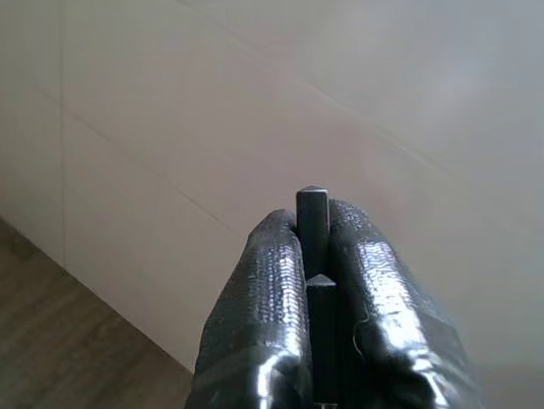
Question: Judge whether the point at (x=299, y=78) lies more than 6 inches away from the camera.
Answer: yes

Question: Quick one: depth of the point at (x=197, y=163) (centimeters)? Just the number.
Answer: 49.4

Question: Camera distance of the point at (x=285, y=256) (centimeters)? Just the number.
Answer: 7.2

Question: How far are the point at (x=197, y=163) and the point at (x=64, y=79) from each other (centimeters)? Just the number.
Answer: 22.9

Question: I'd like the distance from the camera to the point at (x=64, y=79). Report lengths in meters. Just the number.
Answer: 0.548

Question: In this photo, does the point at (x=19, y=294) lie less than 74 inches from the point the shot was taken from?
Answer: yes

